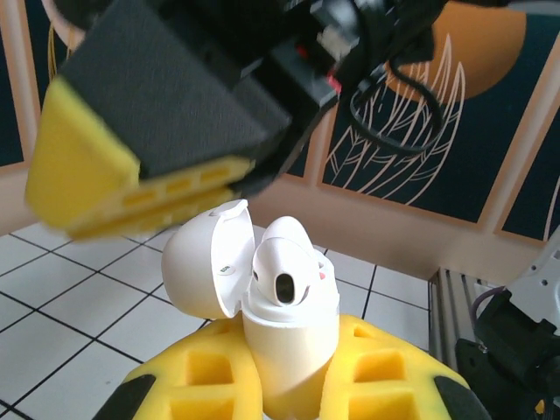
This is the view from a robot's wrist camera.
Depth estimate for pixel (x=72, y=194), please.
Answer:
0.092 m
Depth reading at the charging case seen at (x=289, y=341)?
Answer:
0.065 m
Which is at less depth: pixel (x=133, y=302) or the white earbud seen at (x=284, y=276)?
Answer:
The white earbud seen at (x=284, y=276)
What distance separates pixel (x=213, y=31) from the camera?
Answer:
0.112 m
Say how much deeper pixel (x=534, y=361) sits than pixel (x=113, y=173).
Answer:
0.245 m
